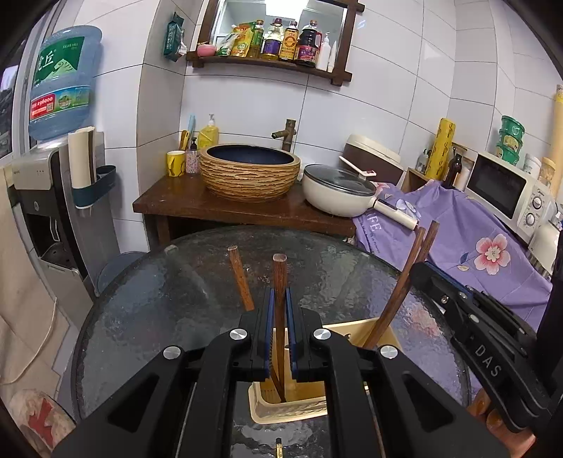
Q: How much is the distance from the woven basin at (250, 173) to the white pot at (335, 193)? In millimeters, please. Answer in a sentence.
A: Measured point to point, the woven basin at (250, 173) and the white pot at (335, 193) are 279 millimeters apart.
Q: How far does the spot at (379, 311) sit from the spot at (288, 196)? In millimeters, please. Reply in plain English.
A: Straight-line distance, the spot at (288, 196) to the spot at (379, 311): 557 millimeters.
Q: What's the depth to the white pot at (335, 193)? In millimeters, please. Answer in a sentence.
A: Relative to the camera, the white pot at (335, 193) sits at a depth of 675 millimeters.
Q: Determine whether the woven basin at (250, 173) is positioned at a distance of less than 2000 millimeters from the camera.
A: yes
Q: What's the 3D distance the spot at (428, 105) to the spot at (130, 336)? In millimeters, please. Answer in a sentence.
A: Measured point to point, the spot at (428, 105) and the spot at (130, 336) are 1560 millimeters apart.
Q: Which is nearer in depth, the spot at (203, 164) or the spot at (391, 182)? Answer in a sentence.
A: Measured from the camera, the closer of the spot at (203, 164) and the spot at (391, 182) is the spot at (203, 164).
